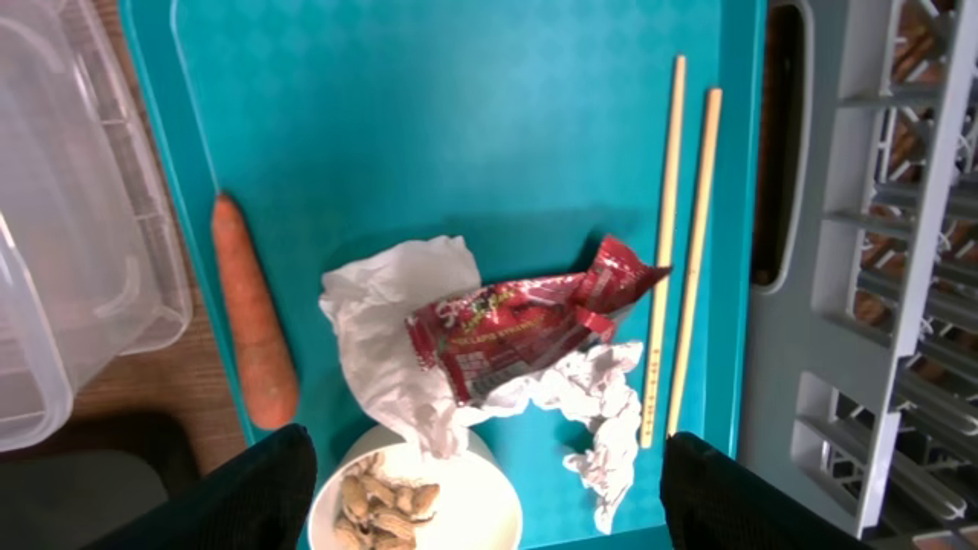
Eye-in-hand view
Q: Should the camera swing right or left to bring the carrot @ (266, 373) toward the centre of the view?
A: left
Q: If you slide a sheet of paper down over the printed photo from its top edge, which of the carrot @ (266, 373) or the white tissue @ (419, 272) gets hidden first?
A: the white tissue
Q: After turning the printed photo 360 degrees, which side of the shiny red snack wrapper @ (494, 333) is the carrot @ (266, 373) on, left or right?
A: left
